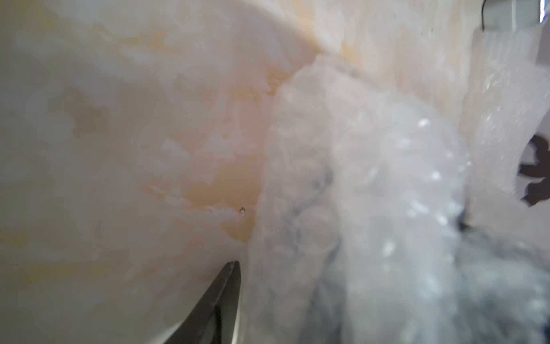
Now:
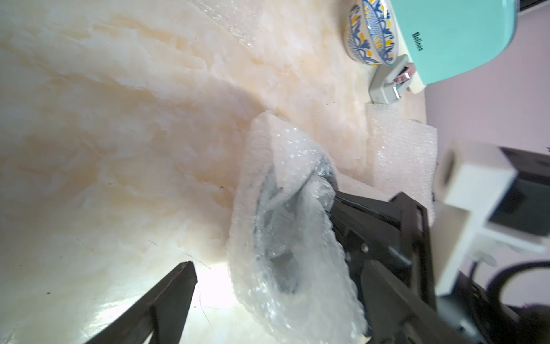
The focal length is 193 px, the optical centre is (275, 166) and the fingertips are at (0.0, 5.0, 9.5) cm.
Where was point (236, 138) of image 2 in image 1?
[266, 112]
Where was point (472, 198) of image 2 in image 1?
out of view
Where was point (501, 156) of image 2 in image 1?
out of view
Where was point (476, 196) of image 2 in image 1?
out of view
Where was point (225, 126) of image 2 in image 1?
[245, 87]
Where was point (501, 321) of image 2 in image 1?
out of view
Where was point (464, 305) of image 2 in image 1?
out of view
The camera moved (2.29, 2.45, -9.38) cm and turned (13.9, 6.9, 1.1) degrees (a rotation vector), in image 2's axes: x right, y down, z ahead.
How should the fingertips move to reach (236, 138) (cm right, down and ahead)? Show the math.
Match in image 1: (266, 112)
Lens distortion: small
Corrected for the turn = (266, 112) rotated by (-13.9, -6.9, -1.1) degrees = (243, 160)
Parallax in y = 160 − 138 = 22 px
Pixels from centre = 160 − 166 = -6 px
Depth = (focal length × move down − pixels from centre × move ahead) ÷ parallax = (193 × 2.45 − (-6) × (-9.38)) ÷ 22 = (472.85 − 56.28) ÷ 22 = 416.57 ÷ 22 = 18.9 cm
Right of the camera ≈ -3.9 cm
Down from the camera ≈ -2.6 cm
From the fingertips = (right, down, depth) − fingertips = (-3.9, -2.6, 18.9) − (0.0, 5.0, 9.5) = (-3.9, -7.6, 9.4) cm
Between the fingers? no
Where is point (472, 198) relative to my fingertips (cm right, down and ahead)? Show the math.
Match in image 1: out of view, so can't triangulate
Depth by eye ≈ 10.1 cm
Right of the camera = (x − centre x) × depth ÷ focal length = (472 − 275) × 10.1 ÷ 193 = 10.3 cm
Down from the camera = (y − centre y) × depth ÷ focal length = (198 − 166) × 10.1 ÷ 193 = 1.7 cm
From the fingertips = (right, down, depth) − fingertips = (10.3, 1.7, 10.1) − (0.0, 5.0, 9.5) = (10.3, -3.3, 0.6) cm
Between the fingers? no
